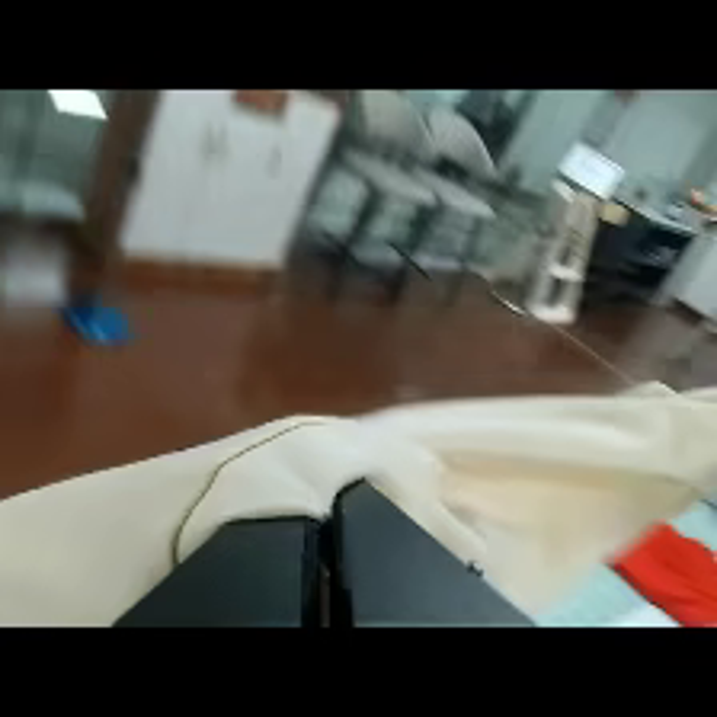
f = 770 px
Prompt: please estimate depth for the spot at 705,596
Use metres.
Response: 1.35 metres.

Prompt: Give the depth of the spot at 635,606 relative to the camera. Use metres.
Response: 1.25 metres.

Prompt: The spot at 651,561 — depth? Use metres.
Response: 1.38 metres.

